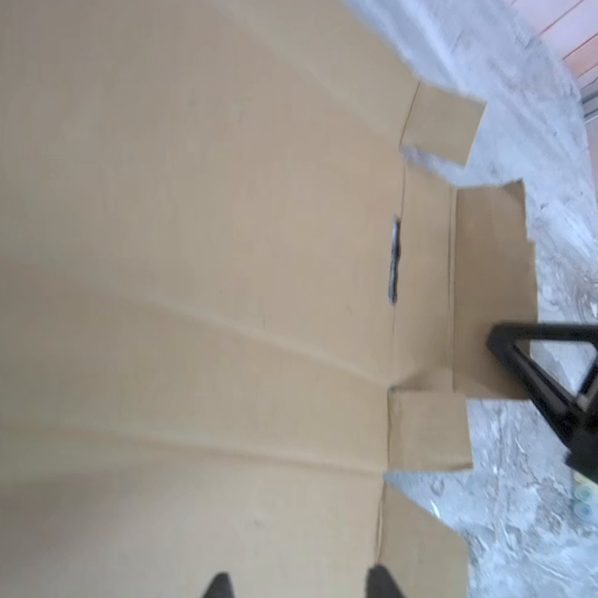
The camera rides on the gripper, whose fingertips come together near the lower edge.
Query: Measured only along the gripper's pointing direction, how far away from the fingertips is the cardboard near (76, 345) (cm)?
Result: 7.7 centimeters
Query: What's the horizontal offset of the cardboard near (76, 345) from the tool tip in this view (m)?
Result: 0.081 meters left
